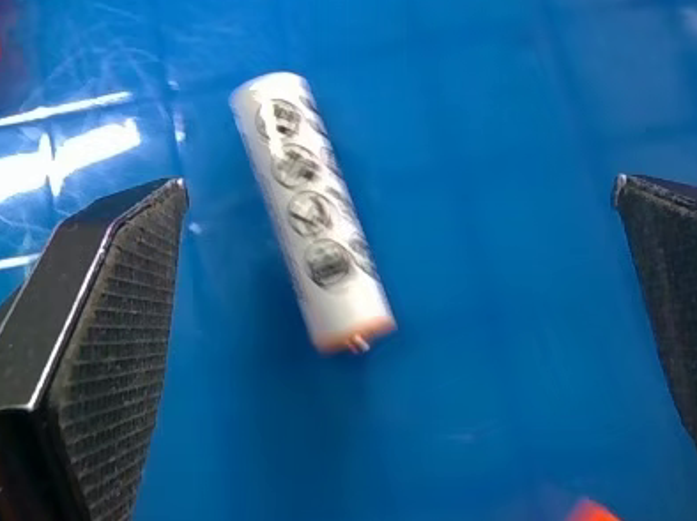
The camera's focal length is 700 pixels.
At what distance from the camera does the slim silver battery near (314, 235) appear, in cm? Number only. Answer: 11.9
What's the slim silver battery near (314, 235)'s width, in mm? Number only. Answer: 14
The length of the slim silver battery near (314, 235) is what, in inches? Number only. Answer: 2.1
